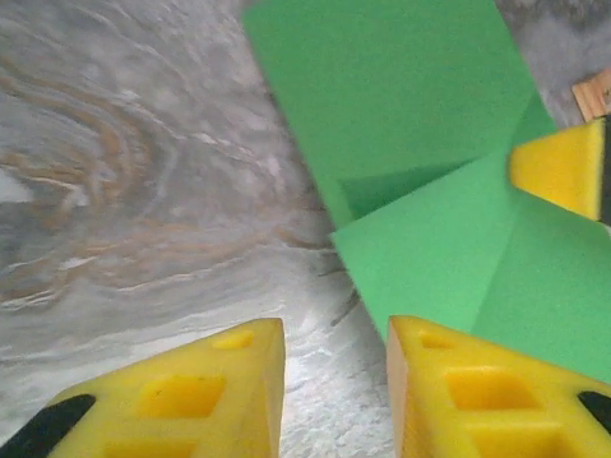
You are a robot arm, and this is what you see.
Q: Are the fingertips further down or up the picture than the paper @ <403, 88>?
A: In the picture, the fingertips appear further down.
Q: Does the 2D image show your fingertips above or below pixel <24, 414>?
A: In the 2D image, the fingertips are above pixel <24, 414>.
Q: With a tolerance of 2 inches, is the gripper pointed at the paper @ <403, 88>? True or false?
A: true
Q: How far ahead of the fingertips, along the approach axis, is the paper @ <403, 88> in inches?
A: The paper @ <403, 88> is 5.2 inches ahead.
